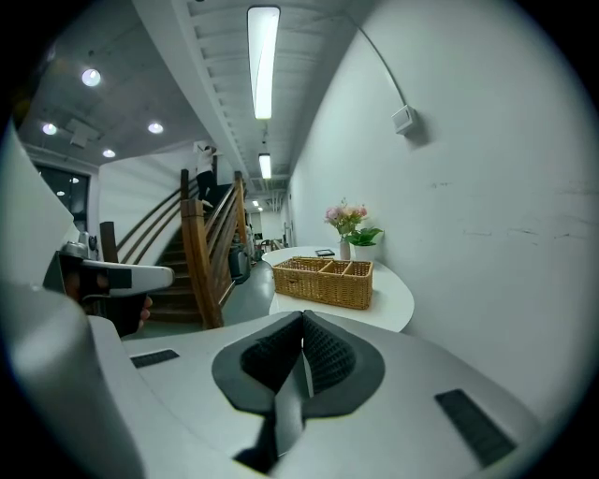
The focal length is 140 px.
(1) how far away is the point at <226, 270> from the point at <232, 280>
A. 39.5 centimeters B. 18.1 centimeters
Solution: A
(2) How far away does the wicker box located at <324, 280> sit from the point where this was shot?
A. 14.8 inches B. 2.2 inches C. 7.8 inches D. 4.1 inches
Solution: A
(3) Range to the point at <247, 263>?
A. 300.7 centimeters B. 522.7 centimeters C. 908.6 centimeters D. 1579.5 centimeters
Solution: A
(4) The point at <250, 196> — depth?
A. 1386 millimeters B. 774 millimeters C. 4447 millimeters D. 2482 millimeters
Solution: C
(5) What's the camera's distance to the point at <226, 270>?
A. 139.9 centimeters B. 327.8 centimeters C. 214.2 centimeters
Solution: C
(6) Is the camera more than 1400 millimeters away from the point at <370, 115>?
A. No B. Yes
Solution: A
